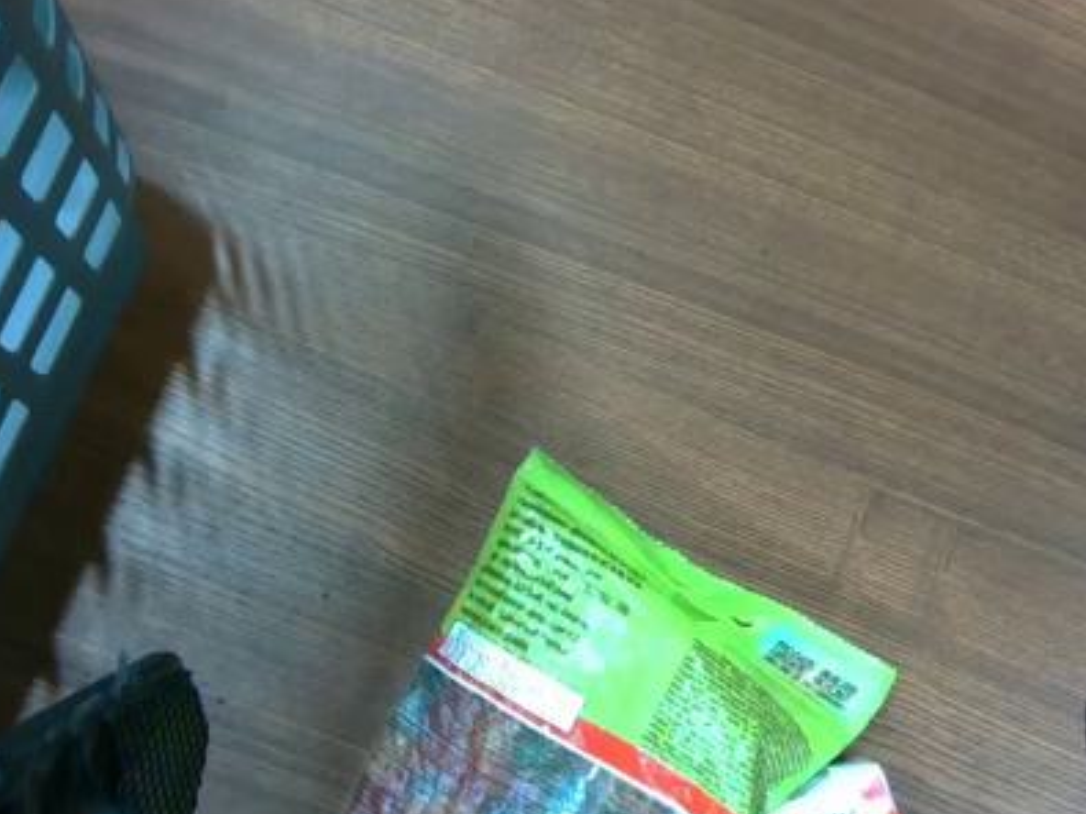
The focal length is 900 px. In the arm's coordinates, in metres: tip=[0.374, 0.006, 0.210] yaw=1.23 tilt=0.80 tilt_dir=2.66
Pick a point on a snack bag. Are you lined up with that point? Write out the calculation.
Snack bag: at (628, 705)
Spot straight below the gripper: (555, 698)
Offset right in the image ≈ 0.022 m
Offset up in the image ≈ -0.002 m
Image right, in the arm's axes = (cos(yaw), sin(yaw)) = (cos(1.23), sin(1.23)) = (0.334, 0.942)
Image up, in the arm's axes = (-sin(yaw), cos(yaw)) = (-0.942, 0.334)
Move = offset right * image right + offset up * image up = 0.022 * (0.334, 0.942) + (-0.002) * (-0.942, 0.334) = (0.009, 0.020) m
New position = tip + move = (0.374, 0.006) + (0.009, 0.020) = (0.383, 0.026) m
Distance to move = sqrt(0.009^2 + 0.020^2) = 0.022 m
Lined up (within 0.02 m)? 0.022 >= 0.02, so no
